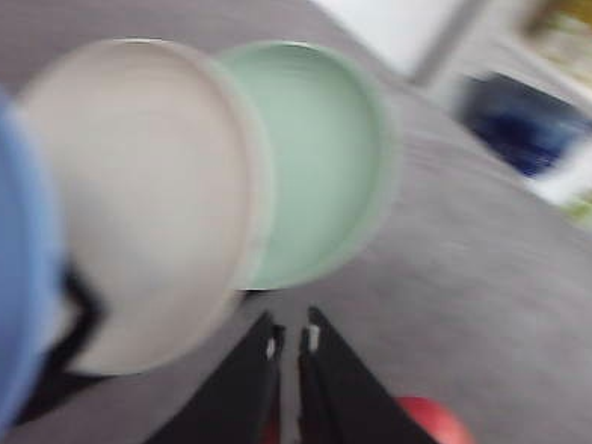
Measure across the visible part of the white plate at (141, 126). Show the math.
Real span ≈ 19.4 cm
Opposite edges: (123, 41), (186, 350)
Span in the image = √((186 - 123)² + (350 - 41)²) = 315 px
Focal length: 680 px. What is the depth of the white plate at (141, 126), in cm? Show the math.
Depth = focal length · real span / span in the image = 680 · 19.4 / 315 = 41.9 cm
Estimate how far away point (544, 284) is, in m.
0.791
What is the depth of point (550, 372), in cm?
66.8
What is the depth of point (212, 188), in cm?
41.7
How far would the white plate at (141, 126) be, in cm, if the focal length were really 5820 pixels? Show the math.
Depth = focal length · real span / span in the image = 5820 · 19.4 / 315 = 358.4 cm
